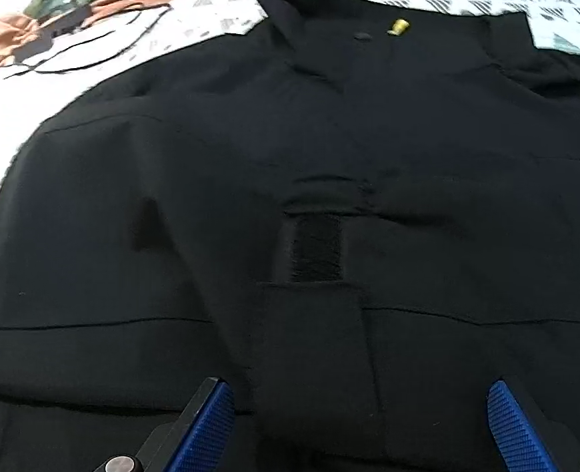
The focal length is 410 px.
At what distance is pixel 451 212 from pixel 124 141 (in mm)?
185

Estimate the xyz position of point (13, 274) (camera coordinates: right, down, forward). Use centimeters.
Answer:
(-14.1, 1.5, 17.3)

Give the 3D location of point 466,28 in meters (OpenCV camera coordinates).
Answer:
(0.134, -0.173, 0.282)

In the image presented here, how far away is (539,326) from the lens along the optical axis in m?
0.12

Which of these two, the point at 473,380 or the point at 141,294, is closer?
the point at 473,380

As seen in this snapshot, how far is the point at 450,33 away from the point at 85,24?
548mm

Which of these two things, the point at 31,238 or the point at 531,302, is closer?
the point at 531,302

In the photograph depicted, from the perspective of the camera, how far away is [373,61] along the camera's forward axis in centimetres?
24.6

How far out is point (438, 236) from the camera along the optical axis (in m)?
0.15

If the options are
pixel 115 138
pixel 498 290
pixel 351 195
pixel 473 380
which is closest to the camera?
pixel 473 380

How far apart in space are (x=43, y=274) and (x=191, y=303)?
3.34 inches

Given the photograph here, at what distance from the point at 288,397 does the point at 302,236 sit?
6.4cm

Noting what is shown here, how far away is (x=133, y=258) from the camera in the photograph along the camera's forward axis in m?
0.16

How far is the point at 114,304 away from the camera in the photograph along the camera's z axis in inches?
5.92

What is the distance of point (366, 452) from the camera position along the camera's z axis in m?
0.10

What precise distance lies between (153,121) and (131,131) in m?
0.02

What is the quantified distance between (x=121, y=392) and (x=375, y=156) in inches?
5.61

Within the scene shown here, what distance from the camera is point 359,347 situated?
12.0cm

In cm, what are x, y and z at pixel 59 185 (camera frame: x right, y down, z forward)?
(-13.7, -3.2, 21.4)

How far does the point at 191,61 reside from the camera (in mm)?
284

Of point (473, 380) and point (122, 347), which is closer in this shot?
point (473, 380)

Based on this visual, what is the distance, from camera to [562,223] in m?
0.14

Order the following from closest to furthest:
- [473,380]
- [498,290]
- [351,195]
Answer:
1. [473,380]
2. [498,290]
3. [351,195]
